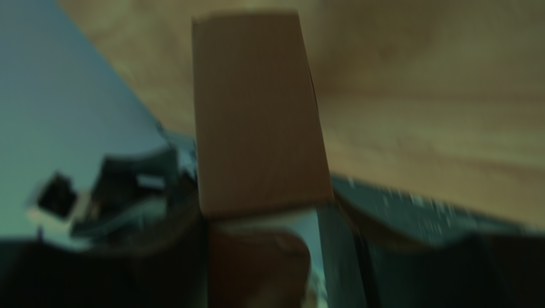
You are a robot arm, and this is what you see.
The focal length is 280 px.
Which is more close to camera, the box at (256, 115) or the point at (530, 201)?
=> box at (256, 115)
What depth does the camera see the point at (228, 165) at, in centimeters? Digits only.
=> 9.9
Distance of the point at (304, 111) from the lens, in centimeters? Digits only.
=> 10.7
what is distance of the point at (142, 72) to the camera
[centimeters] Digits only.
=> 52.2
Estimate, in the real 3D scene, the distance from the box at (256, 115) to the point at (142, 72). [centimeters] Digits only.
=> 49.9
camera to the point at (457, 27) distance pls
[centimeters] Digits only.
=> 14.8
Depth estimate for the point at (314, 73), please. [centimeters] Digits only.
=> 24.1
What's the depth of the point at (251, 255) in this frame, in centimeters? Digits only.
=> 10.7
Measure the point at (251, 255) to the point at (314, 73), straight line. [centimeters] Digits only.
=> 17.9
